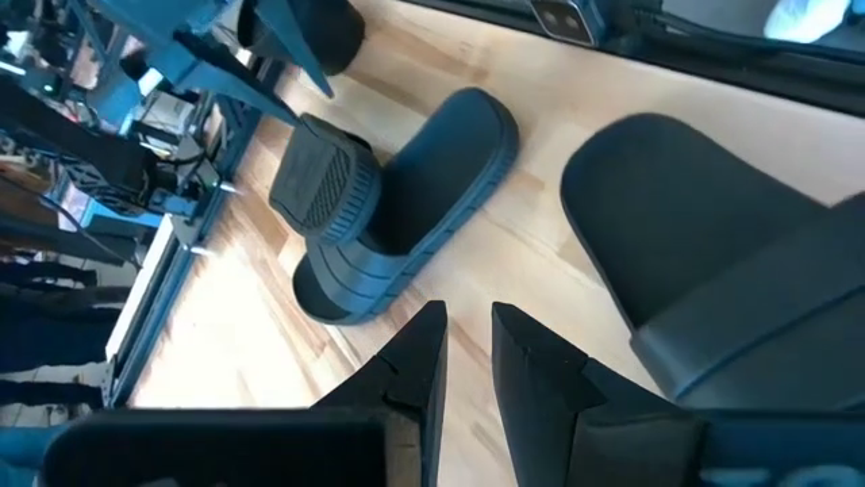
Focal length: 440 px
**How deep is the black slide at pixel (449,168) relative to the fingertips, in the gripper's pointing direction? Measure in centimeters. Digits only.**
23.3

